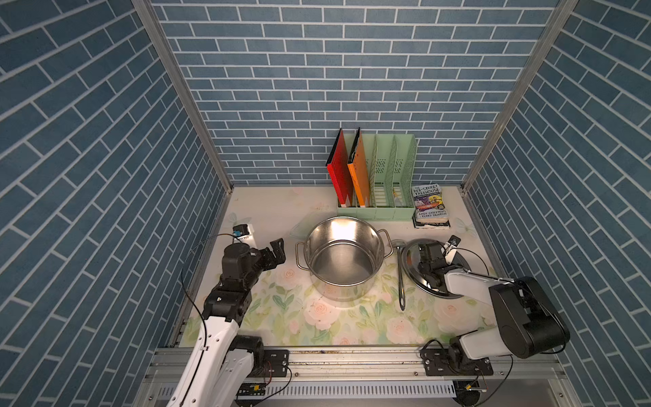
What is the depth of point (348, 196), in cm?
106.7
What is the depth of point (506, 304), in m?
0.462
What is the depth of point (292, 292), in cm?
89.5
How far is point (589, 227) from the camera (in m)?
0.661
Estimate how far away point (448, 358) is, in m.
0.743
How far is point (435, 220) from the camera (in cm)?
106.3
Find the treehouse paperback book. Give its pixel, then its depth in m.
(430, 208), 1.087 m
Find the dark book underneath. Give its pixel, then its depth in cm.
(446, 224), 106.7 cm
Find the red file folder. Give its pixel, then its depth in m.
(337, 163), 0.902 m
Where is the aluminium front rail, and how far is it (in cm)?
(551, 368), 74.9 cm
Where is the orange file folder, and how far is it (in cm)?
(356, 162), 90.5 cm
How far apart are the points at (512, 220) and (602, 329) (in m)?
0.410
